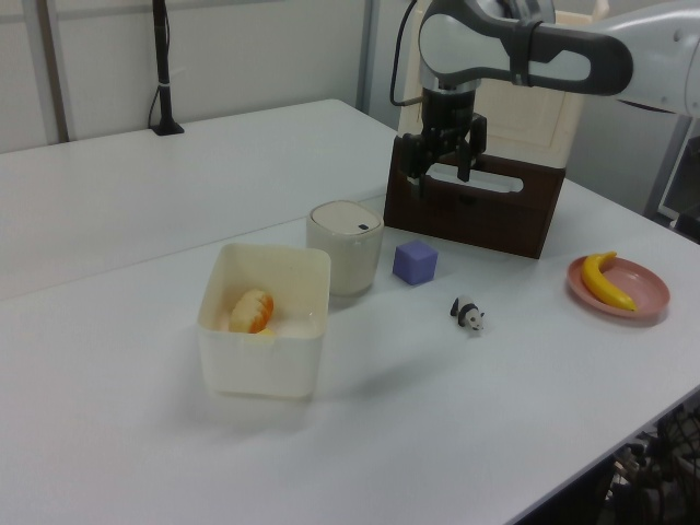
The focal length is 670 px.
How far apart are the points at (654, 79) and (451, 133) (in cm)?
36.4
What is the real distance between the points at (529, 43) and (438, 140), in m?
0.290
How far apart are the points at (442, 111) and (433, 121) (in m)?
0.022
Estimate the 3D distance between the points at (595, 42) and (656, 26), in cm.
5.6
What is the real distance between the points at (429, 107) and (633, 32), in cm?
34.0
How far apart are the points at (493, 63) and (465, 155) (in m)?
0.313
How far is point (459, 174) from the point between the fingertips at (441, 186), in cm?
4.3
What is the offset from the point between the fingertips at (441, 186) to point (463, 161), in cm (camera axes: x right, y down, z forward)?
3.4, -3.9, 0.2
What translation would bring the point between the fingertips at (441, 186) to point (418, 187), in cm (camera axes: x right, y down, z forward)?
-4.0, 0.6, -3.7
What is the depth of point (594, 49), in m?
0.649
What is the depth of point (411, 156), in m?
0.956
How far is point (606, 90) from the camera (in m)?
0.664
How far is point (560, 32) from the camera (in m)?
0.672
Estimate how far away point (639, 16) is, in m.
0.649
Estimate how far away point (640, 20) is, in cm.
64.4
